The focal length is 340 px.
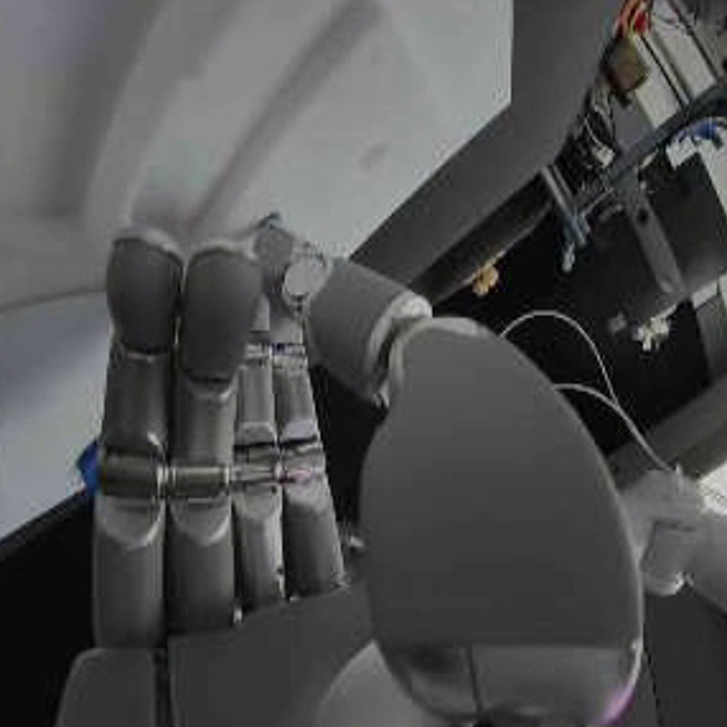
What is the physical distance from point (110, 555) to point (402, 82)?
0.153m

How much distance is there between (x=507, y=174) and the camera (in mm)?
396

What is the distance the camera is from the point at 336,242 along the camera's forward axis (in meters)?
0.218

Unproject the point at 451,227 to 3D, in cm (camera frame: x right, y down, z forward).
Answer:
(12.7, -15.8, 47.4)

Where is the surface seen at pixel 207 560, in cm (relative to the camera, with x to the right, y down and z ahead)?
(-3.9, 4.0, 7.4)

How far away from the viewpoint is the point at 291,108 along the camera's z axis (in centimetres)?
9.2

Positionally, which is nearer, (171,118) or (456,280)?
(171,118)

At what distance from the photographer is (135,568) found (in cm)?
6.2

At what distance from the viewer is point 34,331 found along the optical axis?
0.078 m

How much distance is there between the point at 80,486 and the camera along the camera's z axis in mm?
221

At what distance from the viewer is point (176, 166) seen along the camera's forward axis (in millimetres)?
80

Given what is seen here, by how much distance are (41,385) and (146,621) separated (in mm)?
96

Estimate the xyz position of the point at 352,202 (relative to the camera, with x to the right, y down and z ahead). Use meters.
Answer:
(-0.006, -0.072, 0.181)

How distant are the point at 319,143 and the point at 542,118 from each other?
0.945 ft

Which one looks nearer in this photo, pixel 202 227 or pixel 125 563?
pixel 125 563

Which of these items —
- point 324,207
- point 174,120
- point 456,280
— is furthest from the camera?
point 456,280

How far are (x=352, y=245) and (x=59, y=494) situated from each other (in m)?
0.283

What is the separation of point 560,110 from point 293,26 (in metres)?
0.352

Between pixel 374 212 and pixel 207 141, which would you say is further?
pixel 374 212

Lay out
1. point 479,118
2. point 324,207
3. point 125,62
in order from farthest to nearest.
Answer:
1. point 479,118
2. point 324,207
3. point 125,62

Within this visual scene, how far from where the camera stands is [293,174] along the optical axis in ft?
0.394

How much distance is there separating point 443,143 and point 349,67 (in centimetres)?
11.8

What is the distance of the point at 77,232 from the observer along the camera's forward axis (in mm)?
69
